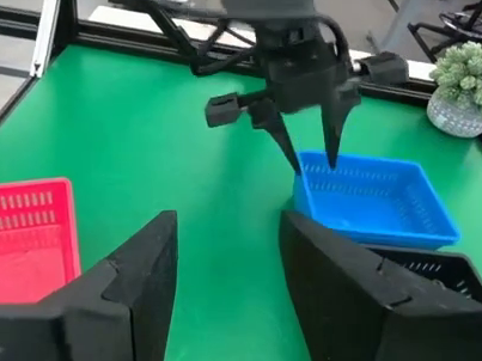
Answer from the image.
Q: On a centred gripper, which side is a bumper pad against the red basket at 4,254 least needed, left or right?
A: right
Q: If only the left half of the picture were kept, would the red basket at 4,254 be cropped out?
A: no
